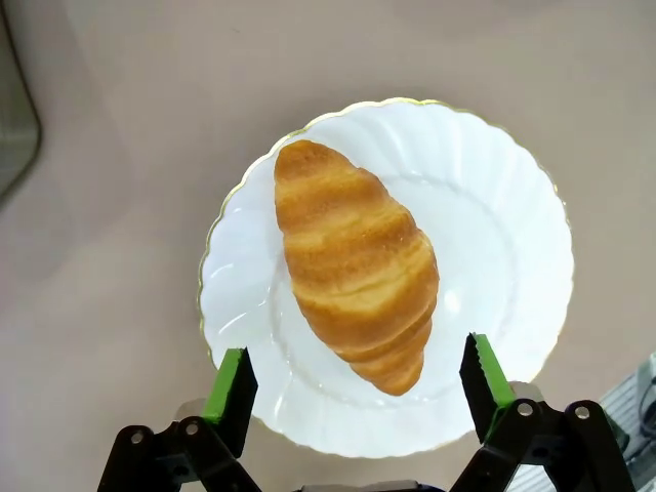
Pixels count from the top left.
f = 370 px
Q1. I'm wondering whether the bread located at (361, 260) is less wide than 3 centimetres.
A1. no

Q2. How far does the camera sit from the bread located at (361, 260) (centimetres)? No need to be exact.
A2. ~15 centimetres

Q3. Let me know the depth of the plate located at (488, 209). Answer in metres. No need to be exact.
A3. ~0.19 metres

